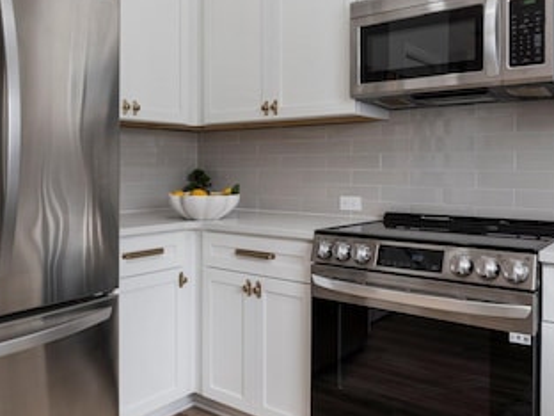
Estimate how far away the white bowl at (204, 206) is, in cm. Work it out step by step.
Opposite edges: (169, 202), (238, 203)
Actual size ≈ 32.8 cm
Size in pixels = √((238 − 169)² + (203 − 202)²) = 69 px
Focal length ≈ 530 px
Depth = focal length × actual size / size in pixels = 530 × 32.8 / 69 = 251.9 cm
